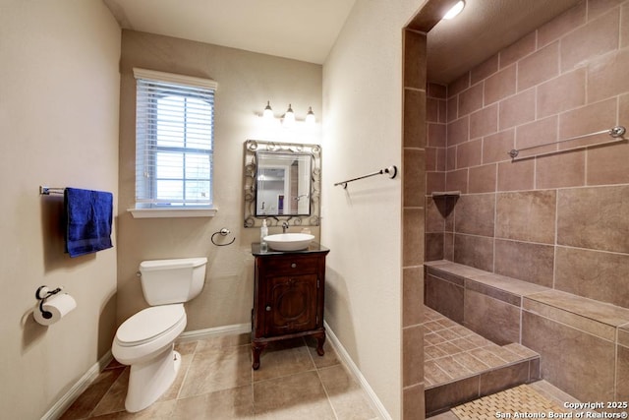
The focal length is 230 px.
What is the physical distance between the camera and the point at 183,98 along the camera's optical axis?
1977 millimetres

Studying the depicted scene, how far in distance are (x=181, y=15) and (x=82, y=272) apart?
1965 mm

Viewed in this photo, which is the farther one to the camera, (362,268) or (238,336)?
(238,336)

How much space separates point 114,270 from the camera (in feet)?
5.89

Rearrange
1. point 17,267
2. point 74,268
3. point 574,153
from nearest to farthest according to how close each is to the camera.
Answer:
point 17,267, point 74,268, point 574,153

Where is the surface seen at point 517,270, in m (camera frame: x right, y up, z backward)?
(1.76, -0.52, -1.97)

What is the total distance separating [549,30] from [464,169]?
121cm

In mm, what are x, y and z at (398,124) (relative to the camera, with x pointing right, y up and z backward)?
(419, 427, -1136)

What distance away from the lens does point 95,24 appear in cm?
155

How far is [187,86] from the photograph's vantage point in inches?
77.2

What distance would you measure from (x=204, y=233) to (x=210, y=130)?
0.92 m

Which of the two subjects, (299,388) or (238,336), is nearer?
(299,388)

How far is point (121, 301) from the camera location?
1.85 m

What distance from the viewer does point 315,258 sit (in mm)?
1766

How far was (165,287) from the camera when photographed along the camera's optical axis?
1.76m

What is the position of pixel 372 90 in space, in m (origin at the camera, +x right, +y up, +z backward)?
(0.36, 0.73, -1.38)

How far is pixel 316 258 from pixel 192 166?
4.39 ft

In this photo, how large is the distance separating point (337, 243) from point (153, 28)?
2.32 meters

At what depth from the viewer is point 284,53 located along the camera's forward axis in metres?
2.15

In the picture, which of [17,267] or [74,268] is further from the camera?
[74,268]

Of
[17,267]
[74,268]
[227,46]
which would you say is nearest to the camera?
[17,267]

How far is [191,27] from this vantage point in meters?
1.85

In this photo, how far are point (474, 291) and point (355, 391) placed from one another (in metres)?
1.31
